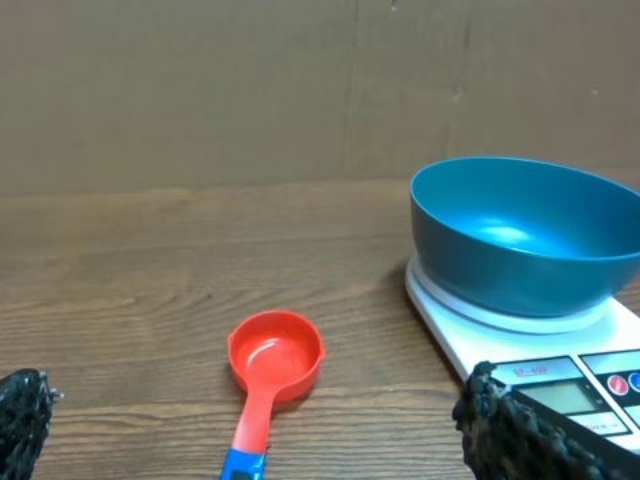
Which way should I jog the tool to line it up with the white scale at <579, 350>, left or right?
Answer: right
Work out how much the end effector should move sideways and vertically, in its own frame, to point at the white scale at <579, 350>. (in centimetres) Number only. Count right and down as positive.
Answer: (22.0, 12.5)
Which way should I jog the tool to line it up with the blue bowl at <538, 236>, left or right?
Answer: right
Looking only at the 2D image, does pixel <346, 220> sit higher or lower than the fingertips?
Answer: higher
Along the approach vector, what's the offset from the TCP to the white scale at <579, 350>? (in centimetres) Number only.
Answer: 16.3
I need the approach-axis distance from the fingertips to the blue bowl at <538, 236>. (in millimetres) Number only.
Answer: 275
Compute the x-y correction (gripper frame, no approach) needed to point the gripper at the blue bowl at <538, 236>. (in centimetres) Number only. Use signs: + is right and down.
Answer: (24.6, 9.2)
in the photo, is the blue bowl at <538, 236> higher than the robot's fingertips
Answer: yes
